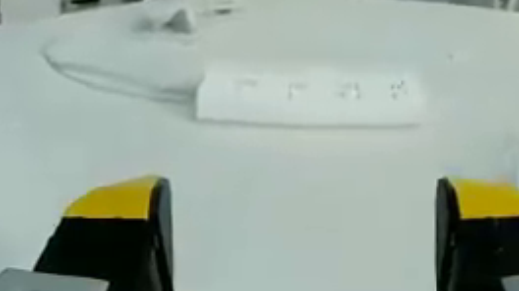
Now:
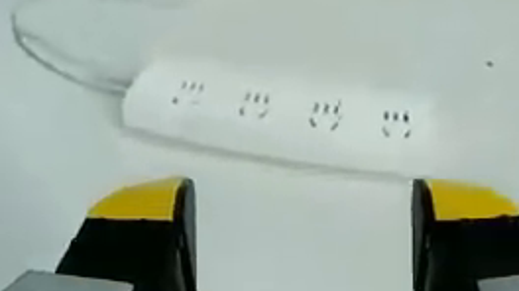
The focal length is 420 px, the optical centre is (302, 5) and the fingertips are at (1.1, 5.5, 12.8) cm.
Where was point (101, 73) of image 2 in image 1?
[155, 88]
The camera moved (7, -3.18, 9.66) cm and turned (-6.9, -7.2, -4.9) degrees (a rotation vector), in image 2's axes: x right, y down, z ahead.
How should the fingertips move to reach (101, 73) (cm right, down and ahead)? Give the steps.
In image 1: (155, 88)
Lens distortion: too large to triangulate
Depth ≈ 32.5 cm
Right of the camera ≈ -17.1 cm
Down from the camera ≈ 5.8 cm
Offset = (right, down, depth) − fingertips = (-17.1, 5.8, 32.5) − (1.1, 5.5, 12.8) = (-18.2, 0.3, 19.7) cm
Would closing now pinch that exact spot? no
